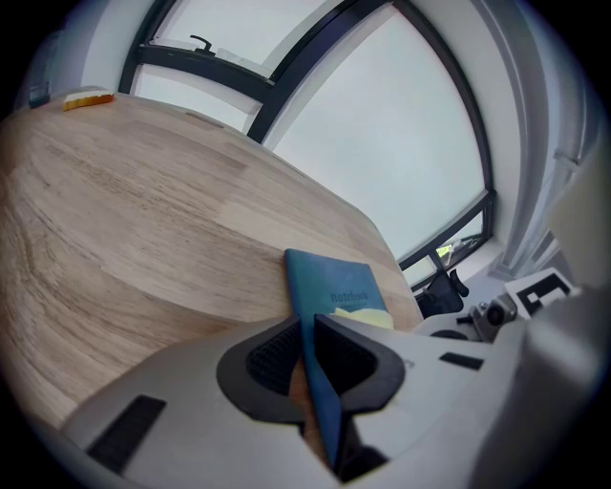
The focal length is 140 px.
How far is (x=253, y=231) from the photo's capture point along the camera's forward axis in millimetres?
143

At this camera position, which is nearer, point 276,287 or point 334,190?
point 276,287

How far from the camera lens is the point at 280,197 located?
0.723ft

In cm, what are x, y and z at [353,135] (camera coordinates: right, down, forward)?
(25.9, -57.3, 62.8)

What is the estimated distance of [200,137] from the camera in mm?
193

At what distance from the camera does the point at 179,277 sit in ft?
0.25

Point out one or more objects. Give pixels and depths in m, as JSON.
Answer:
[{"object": "notebook", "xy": [333, 287], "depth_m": 0.151}]

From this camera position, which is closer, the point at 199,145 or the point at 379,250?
the point at 199,145

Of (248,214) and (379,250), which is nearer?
(248,214)

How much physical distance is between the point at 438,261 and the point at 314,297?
2060mm

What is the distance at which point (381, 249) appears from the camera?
39.6cm

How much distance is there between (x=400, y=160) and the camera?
710mm

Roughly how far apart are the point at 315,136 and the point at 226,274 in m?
0.80

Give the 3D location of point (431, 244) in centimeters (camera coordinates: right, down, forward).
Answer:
(125.9, 0.6, 115.1)

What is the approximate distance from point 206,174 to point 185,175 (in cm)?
2.7

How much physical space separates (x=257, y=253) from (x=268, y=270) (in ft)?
0.06

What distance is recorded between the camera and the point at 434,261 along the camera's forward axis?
4.531 ft

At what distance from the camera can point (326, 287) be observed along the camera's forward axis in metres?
0.15
